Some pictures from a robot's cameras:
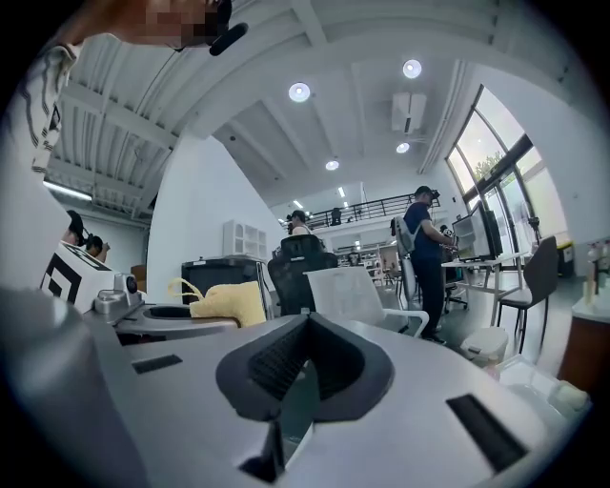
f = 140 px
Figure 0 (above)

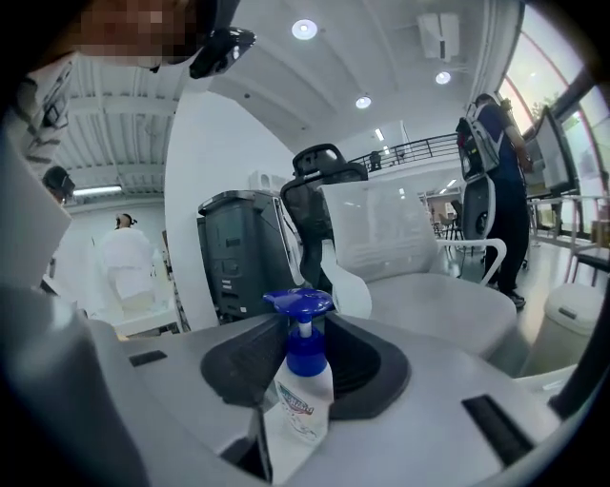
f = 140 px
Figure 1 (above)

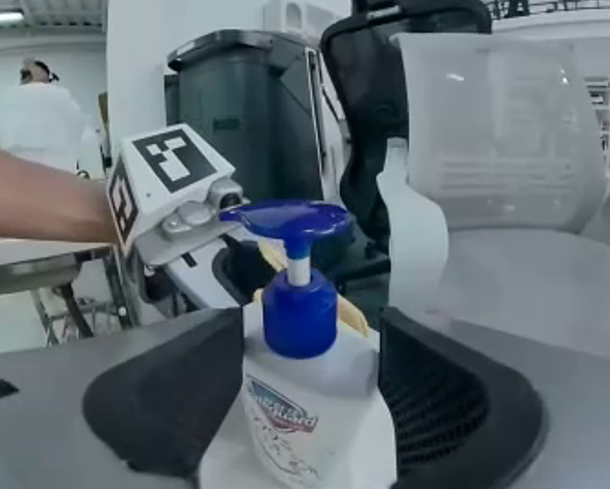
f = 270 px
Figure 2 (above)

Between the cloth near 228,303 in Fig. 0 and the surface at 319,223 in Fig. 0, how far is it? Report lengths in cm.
About 588 cm.
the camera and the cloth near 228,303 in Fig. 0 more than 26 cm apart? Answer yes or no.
No.
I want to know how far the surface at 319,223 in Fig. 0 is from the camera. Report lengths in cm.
About 590 cm.
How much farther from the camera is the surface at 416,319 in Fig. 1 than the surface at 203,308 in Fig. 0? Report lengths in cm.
15 cm.
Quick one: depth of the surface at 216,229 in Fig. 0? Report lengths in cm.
About 210 cm.
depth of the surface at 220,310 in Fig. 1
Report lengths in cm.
About 96 cm.
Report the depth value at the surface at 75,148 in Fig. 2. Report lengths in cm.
About 59 cm.
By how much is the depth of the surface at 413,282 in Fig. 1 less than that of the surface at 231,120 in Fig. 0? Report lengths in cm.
290 cm.
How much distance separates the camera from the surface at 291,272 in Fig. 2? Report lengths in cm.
About 11 cm.
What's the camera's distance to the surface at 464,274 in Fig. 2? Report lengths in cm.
About 38 cm.
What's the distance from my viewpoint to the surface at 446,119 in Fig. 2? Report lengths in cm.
About 44 cm.
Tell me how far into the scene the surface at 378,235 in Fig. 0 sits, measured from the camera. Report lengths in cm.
About 513 cm.
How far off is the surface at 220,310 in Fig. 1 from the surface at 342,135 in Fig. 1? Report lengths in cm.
About 598 cm.
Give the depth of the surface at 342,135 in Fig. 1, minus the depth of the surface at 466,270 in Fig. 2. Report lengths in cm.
407 cm.
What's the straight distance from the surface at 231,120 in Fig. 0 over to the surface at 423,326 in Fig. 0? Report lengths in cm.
About 581 cm.
